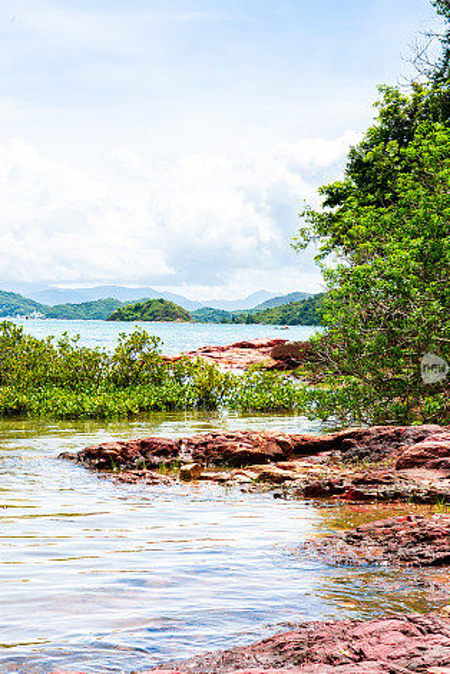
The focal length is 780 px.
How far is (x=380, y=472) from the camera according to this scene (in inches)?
504

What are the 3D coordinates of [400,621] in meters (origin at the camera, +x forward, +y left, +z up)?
(5.00, -1.15, -1.87)

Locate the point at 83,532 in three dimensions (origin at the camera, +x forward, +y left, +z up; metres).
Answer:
(10.29, 1.85, -2.58)

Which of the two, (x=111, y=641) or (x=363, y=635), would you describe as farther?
(x=111, y=641)

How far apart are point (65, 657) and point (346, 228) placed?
3092 cm

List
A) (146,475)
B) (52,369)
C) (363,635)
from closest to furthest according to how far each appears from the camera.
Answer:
(363,635), (146,475), (52,369)

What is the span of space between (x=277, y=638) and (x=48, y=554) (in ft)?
15.2

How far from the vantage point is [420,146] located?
77.5 ft

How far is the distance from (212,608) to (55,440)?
47.8 ft

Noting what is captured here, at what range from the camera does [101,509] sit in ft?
39.1

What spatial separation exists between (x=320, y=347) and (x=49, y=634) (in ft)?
54.7

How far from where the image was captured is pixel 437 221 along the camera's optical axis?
19.4 m

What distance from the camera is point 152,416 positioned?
26260mm

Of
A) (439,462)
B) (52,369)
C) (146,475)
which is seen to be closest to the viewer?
(439,462)

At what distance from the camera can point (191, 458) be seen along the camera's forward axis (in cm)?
1656

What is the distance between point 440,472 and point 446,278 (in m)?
8.17

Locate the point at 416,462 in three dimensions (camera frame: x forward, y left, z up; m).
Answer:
(13.05, -3.25, -2.13)

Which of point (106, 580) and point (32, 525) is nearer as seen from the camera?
point (106, 580)

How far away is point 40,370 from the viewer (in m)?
28.1

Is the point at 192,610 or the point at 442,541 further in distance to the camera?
the point at 442,541

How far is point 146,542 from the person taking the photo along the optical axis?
9631 millimetres

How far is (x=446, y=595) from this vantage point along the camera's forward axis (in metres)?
6.95

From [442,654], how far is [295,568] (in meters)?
3.89
